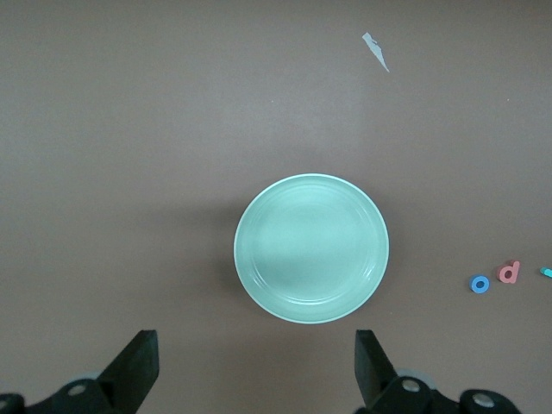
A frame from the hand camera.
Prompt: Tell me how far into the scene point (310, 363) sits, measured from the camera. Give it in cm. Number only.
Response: 47.8

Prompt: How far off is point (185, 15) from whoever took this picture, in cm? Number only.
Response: 40.8

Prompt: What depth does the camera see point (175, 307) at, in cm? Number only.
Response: 46.3

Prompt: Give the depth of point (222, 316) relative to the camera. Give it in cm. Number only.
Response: 46.6

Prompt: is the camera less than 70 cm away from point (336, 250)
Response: Yes.

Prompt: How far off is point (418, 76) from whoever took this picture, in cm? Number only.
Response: 42.2

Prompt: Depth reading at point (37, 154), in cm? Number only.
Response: 43.0

